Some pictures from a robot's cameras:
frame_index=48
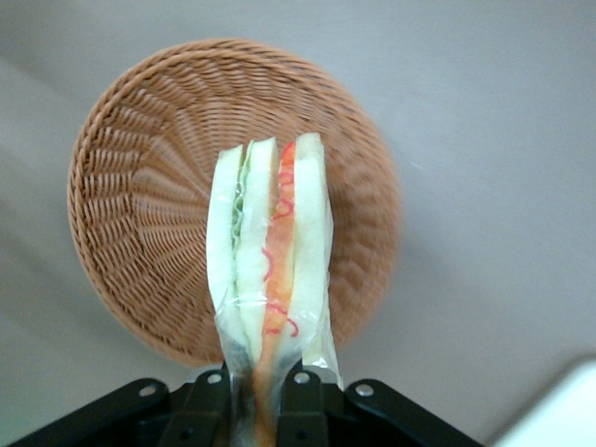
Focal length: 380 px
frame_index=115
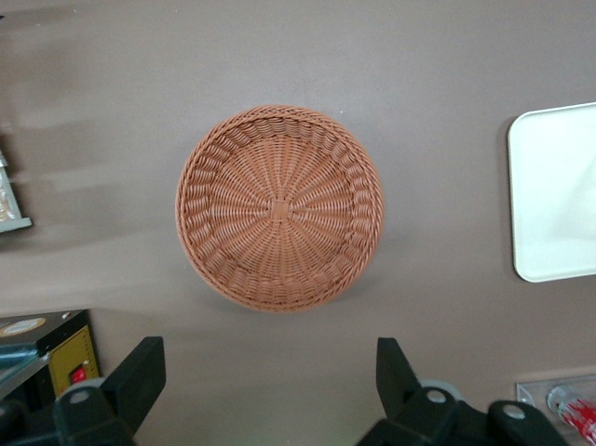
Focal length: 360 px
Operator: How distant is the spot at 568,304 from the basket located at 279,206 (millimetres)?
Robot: 497 mm
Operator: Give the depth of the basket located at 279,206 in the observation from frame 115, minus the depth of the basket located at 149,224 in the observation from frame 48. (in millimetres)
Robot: 177 mm
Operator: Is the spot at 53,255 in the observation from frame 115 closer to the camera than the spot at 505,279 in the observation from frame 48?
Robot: nope
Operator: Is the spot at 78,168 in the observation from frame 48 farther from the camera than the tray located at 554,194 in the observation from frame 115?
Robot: nope
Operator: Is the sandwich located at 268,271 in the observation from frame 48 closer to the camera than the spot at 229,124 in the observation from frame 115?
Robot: yep
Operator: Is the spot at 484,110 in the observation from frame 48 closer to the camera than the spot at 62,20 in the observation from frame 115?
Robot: yep
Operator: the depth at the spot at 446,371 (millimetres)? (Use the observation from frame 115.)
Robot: 605 mm
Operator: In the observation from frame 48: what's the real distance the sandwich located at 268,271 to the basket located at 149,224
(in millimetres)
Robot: 275 mm
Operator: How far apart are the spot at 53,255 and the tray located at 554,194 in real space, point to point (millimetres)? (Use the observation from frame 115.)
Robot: 794 mm
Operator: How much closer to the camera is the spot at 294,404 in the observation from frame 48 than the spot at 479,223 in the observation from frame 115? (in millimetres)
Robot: 466 mm
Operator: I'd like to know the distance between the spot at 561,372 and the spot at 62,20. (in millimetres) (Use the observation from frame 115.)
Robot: 956 mm
